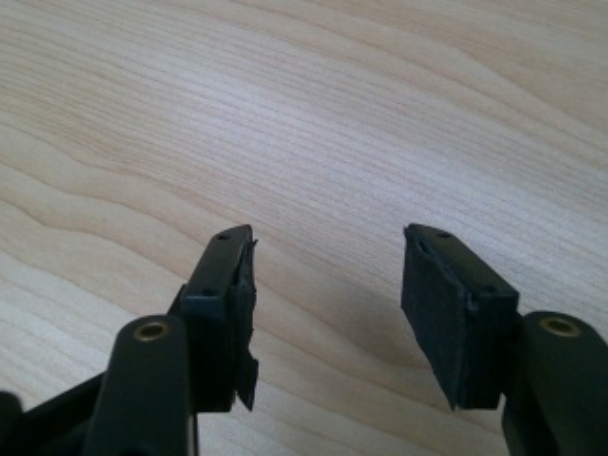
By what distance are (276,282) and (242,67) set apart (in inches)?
3.47

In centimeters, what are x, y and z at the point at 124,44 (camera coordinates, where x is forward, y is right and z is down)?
(17.5, -7.7, -7.9)

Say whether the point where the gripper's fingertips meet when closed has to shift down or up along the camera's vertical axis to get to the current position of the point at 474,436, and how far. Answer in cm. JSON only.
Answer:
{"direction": "down", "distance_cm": 5.3}

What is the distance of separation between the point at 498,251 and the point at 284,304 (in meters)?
0.071

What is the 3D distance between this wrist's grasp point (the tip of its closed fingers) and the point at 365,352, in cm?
3.8

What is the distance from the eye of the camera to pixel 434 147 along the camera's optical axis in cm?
14.5

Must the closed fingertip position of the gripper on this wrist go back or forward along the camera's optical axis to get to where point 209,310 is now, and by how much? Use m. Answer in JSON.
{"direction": "back", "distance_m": 0.042}

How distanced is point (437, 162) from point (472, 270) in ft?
0.250

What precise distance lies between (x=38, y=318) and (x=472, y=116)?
0.168 metres

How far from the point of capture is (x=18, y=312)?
143mm

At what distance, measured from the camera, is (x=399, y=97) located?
0.153 m

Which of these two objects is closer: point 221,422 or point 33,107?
point 221,422

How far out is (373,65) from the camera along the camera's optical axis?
158mm

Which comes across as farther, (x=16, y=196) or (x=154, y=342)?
(x=16, y=196)

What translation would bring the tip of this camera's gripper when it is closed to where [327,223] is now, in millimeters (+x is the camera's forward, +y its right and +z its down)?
(29, 2, -8)

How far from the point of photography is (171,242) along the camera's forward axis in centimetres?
14.5

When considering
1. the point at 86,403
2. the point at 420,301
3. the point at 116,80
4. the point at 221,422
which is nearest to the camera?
the point at 86,403

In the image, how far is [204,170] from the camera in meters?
0.152

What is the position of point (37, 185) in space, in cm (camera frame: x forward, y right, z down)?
(15.8, -10.5, -1.7)

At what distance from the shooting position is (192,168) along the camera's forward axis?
0.153 meters

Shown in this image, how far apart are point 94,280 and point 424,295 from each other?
4.51 inches

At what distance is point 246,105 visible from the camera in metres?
0.159

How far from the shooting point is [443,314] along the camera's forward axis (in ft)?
0.257

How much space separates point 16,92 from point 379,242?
0.166 meters

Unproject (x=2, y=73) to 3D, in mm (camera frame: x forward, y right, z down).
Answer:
(178, -133, -68)

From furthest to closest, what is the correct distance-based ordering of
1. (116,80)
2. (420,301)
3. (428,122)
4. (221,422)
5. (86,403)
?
(116,80) > (428,122) > (221,422) > (420,301) > (86,403)

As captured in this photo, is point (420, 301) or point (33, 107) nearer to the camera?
point (420, 301)
